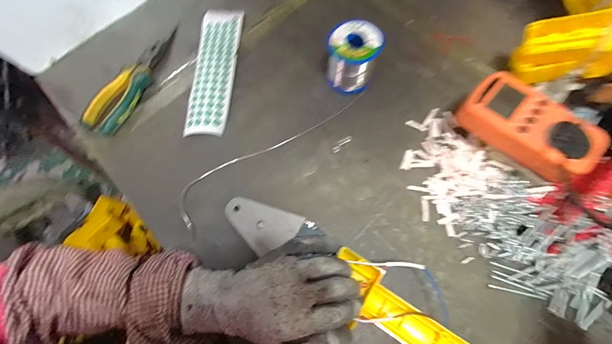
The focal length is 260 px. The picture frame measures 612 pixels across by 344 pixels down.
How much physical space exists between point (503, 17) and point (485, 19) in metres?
0.028

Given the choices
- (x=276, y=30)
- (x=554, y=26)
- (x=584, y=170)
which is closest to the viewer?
(x=584, y=170)

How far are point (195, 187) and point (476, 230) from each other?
341mm

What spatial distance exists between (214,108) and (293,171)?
14.0cm

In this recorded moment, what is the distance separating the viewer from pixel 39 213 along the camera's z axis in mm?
759

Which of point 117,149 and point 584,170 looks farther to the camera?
point 117,149

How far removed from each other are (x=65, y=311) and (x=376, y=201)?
13.09 inches

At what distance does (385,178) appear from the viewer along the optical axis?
0.329m

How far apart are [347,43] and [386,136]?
127 mm

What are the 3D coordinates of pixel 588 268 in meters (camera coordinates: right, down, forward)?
(0.302, 0.103, 0.279)

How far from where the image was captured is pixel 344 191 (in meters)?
0.329

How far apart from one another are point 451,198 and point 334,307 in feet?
0.627

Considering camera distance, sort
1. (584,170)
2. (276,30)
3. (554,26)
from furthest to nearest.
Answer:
(276,30) > (554,26) > (584,170)

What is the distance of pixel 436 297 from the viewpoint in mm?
284

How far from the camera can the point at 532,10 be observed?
1.324ft

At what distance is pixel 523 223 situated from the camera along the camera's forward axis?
0.970 ft

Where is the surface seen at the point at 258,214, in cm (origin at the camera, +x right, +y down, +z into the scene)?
(-5.5, 4.9, 30.6)

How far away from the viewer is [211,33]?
1.311ft

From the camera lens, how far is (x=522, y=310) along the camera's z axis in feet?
0.905

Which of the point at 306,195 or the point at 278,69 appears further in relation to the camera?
the point at 278,69

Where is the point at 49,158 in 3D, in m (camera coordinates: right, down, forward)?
(-1.175, -0.060, 1.195)

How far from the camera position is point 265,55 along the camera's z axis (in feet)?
1.283

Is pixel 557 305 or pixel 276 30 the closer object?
pixel 557 305
